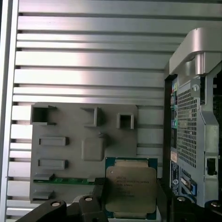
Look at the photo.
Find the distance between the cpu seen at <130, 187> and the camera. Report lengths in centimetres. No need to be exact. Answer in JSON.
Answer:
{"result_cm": 15}
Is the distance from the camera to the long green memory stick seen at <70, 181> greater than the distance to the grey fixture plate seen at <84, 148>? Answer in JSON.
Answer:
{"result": true}
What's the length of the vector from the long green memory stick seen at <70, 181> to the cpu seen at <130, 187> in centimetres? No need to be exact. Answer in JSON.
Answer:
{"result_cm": 25}
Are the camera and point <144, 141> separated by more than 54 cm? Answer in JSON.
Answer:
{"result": false}
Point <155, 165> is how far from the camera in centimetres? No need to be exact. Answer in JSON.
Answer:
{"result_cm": 16}
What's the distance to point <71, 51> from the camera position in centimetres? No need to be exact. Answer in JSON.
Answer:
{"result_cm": 41}
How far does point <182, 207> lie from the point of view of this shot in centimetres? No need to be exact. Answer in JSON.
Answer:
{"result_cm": 10}
